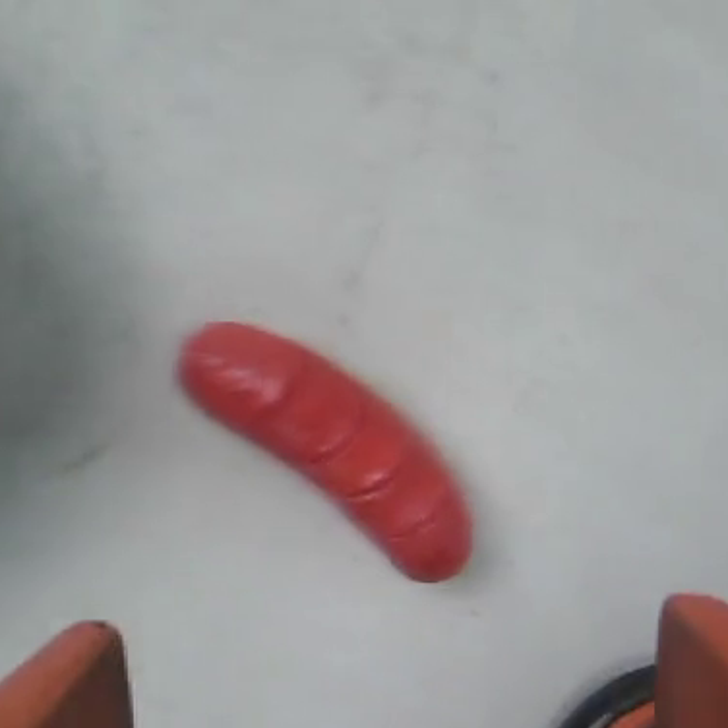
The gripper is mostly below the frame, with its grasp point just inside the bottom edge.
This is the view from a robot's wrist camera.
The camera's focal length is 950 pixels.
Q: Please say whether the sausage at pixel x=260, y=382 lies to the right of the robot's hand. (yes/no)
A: no
